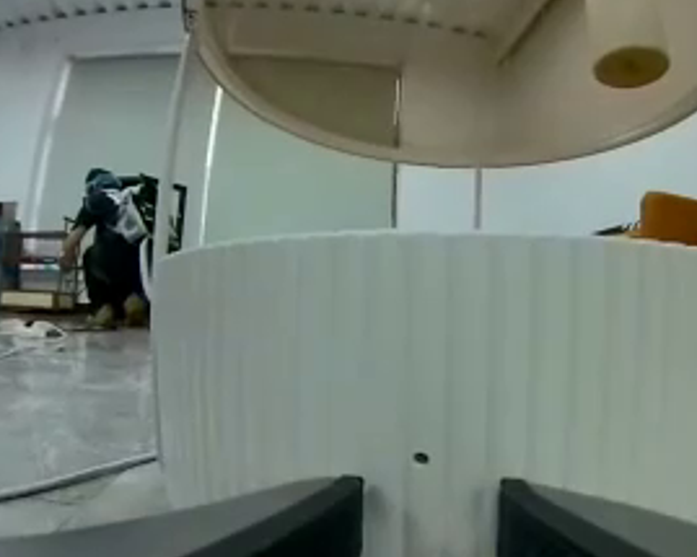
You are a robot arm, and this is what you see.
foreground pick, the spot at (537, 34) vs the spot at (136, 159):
the spot at (537, 34)
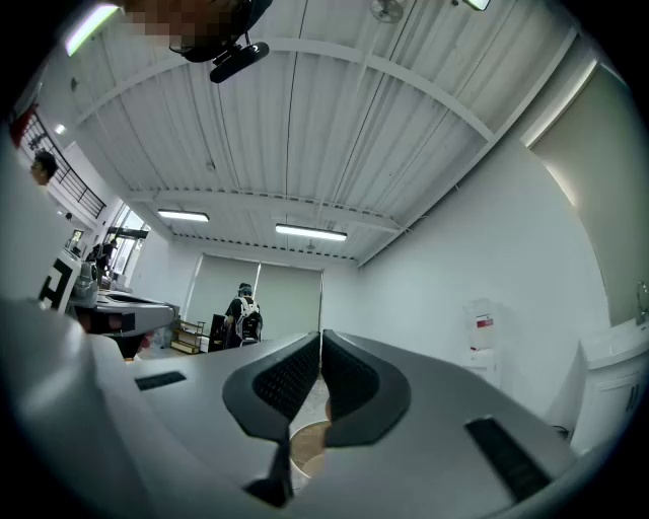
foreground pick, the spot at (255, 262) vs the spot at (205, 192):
the spot at (205, 192)
